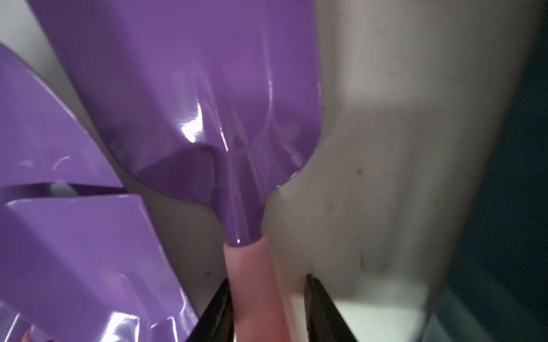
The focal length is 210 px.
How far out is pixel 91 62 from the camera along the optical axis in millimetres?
60

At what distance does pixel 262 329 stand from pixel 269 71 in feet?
0.27

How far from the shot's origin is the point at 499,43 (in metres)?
0.07

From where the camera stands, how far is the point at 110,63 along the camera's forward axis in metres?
0.06

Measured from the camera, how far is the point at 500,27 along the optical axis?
6.7cm

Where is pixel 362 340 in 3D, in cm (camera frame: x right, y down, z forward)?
(4.5, 8.1, 10.6)

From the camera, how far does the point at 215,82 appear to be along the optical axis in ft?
0.21

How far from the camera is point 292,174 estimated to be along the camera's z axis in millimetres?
74

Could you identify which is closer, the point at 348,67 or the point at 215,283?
the point at 348,67

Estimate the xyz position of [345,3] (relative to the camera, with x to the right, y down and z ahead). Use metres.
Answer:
(0.022, -0.048, 0.064)

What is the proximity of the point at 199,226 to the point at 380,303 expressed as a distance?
0.09m

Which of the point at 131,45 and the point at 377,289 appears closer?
the point at 131,45

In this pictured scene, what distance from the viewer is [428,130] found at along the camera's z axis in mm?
76

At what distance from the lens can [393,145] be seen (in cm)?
7.8

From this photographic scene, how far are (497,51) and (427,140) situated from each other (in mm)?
32

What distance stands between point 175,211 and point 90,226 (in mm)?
27
